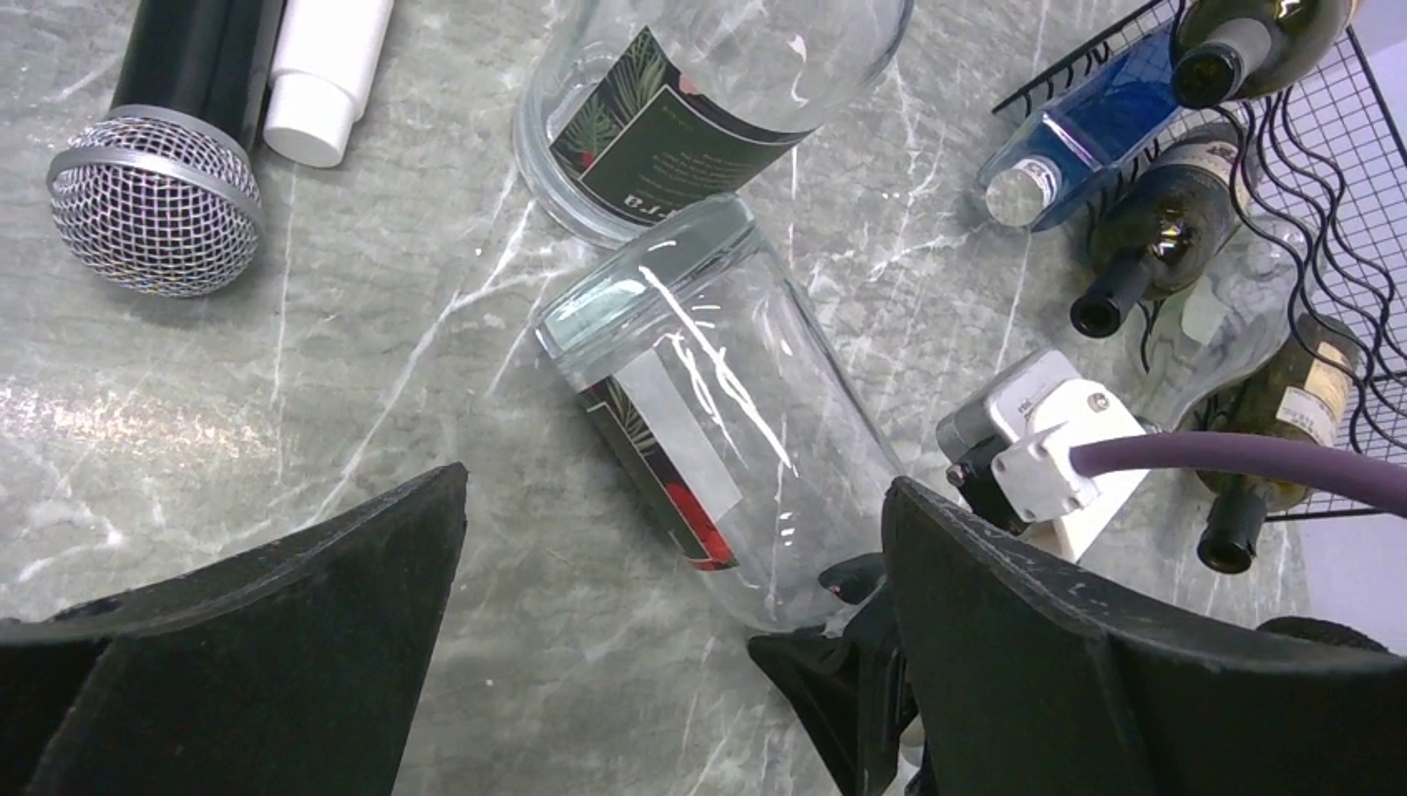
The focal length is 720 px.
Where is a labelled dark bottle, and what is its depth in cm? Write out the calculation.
Location: (1170, 224)
Edge pixels: (1124, 198), (1202, 272)
Size in the image = sqrt((1202 - 1124)^2 + (272 - 198)^2) = 108 px
Physical size: about 7.1 cm
Distance from the camera = focal length * physical size / size in the image = 720 * 7.1 / 108 = 47.3 cm
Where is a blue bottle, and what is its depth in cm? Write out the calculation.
Location: (1082, 136)
Edge pixels: (1061, 96), (1122, 167)
Size in the image = sqrt((1122 - 1061)^2 + (167 - 96)^2) = 94 px
Physical size: about 5.8 cm
Distance from the camera = focal length * physical size / size in the image = 720 * 5.8 / 94 = 44.4 cm
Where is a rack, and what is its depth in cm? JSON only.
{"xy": [1321, 131], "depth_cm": 73.4}
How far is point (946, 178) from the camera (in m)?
0.467
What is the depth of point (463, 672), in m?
0.256
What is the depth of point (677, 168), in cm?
25.0
